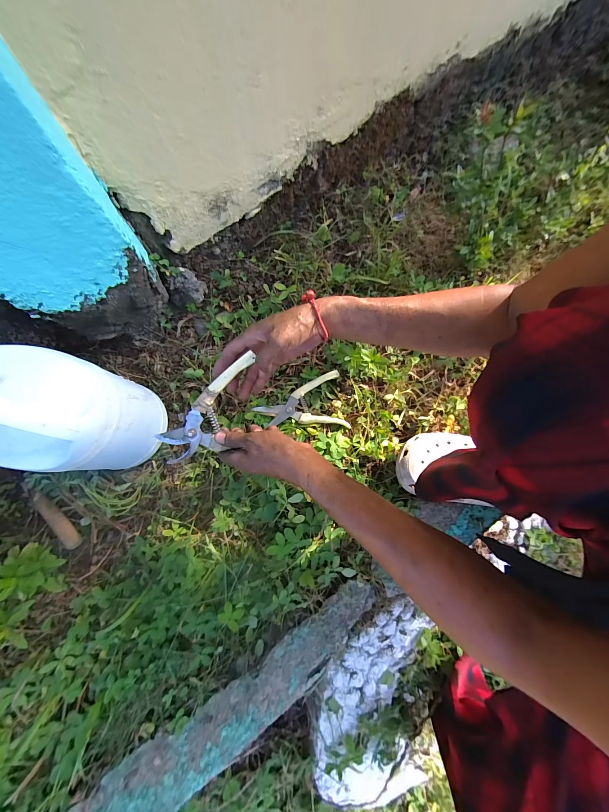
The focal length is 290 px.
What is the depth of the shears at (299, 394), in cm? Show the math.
Opposite edges: (252, 410), (351, 426)
Actual size across the line of sight ≈ 18.7 cm
Size in pixels = sqrt((351 - 252)^2 + (426 - 410)^2) = 100 px
Distance = focal length * actual size / size in pixels = 290 * 18.7 / 100 = 54.2 cm
